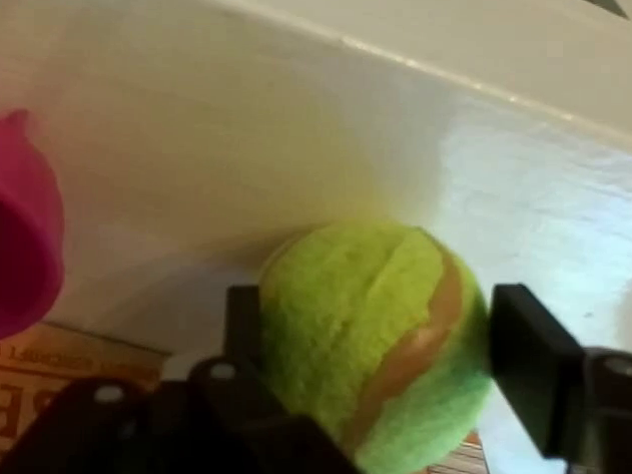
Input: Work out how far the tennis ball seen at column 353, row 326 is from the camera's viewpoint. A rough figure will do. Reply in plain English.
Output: Looks like 16 cm.
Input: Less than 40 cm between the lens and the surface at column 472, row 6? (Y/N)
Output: Y
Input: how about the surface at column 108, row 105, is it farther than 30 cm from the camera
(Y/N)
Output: N
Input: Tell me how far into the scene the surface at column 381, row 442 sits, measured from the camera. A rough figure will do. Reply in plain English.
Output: I'd estimate 16 cm.
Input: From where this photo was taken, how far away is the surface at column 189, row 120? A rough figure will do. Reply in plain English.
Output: I'd estimate 17 cm.
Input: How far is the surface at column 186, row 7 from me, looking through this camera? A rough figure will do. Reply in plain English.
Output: Close to 15 cm.
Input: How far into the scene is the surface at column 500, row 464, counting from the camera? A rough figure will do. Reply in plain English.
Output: 30 cm, roughly.
